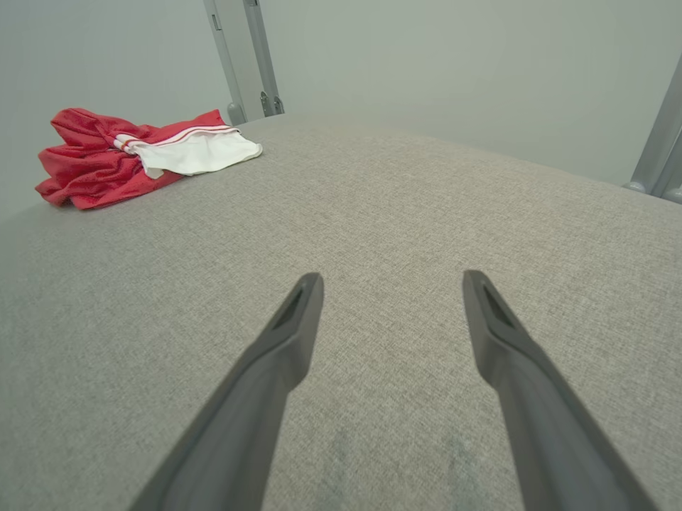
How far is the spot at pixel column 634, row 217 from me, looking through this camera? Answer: 247 millimeters
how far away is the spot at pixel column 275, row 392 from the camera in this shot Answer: 75 millimeters
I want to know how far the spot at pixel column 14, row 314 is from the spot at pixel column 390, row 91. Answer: 749 millimeters
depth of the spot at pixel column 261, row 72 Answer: 1049 millimeters
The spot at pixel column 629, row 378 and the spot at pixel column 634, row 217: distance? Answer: 162 millimeters
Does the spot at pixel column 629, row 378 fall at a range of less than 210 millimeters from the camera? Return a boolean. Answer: True
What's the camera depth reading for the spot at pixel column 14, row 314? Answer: 272 millimeters
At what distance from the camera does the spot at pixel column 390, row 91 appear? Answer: 785 millimeters
